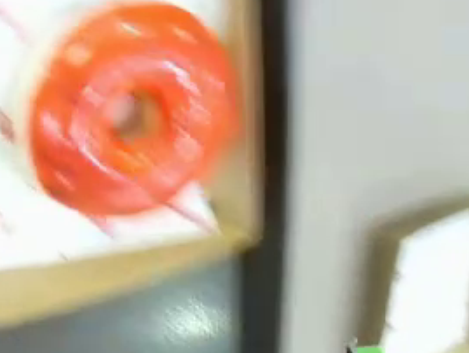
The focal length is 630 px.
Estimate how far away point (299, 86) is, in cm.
33.0
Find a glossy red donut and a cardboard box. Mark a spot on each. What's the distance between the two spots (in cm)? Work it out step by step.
Glossy red donut: at (145, 56), depth ≈ 23.9 cm
Cardboard box: at (16, 296), depth ≈ 25.9 cm
Offset in the image plane ≈ 11.1 cm
Depth offset = 25.9 - 23.9 = 2.0 cm
Total distance = √(offset in the image plane² + depth offset²) = √(11.1² + 2.0²) = 11.3 cm
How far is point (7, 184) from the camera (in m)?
0.259
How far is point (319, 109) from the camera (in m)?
0.341
